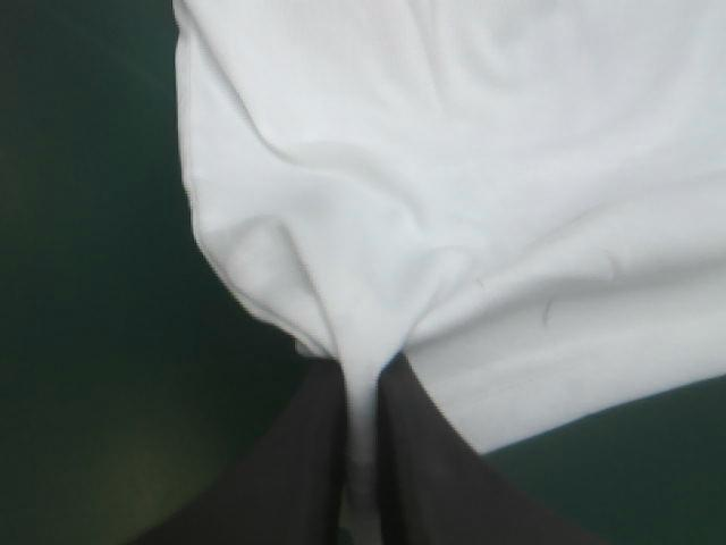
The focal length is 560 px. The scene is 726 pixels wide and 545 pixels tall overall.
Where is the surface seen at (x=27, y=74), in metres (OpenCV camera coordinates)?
(-0.154, -0.079, 0.264)

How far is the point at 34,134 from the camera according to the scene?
26.1cm

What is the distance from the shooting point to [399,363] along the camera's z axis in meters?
0.11

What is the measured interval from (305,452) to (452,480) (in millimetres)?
21

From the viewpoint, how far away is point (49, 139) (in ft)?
0.85

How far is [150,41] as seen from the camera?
264 millimetres

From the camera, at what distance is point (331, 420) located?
90 millimetres

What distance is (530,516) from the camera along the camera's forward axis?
0.06 meters

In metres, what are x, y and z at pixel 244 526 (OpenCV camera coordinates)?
(-0.012, 0.030, 0.061)

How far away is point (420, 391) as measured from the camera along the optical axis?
9.7 cm

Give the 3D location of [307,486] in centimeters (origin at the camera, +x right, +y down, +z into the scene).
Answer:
(-0.6, 3.0, 7.1)

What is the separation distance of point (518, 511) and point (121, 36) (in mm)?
270

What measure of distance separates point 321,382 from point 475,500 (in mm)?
39

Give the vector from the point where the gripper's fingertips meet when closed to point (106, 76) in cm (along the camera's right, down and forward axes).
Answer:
(-11.9, -11.0, 14.3)

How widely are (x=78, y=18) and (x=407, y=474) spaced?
272 mm

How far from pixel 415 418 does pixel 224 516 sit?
35 millimetres

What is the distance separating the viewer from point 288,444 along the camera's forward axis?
0.08m

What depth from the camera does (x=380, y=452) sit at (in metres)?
0.10
